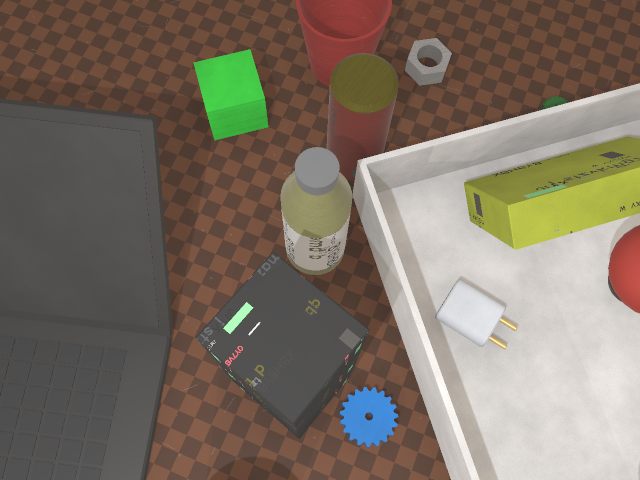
**What's the range from the camera to the cube near (x=232, y=94) in mm? Answer in a sentence.**
I'd estimate 599 millimetres.

**When you look at this picture and think about how far things are from the camera, which would you say is nearer, the box near (x=285, y=343) or the can near (x=360, y=109)? Answer in a sentence.**
The box is closer.

**Estimate the camera's range to the charger near (x=472, y=314). Use mm. Answer in a sentence.**
The charger near (x=472, y=314) sits about 567 millimetres away.

**Guess how far point (x=257, y=360) is from the lens. Use mm. Answer in a sentence.**
It's roughly 375 millimetres from the lens.

**Distance of point (x=483, y=263) from the lens in mm? Answer in a sentence.**
The depth is 603 millimetres.

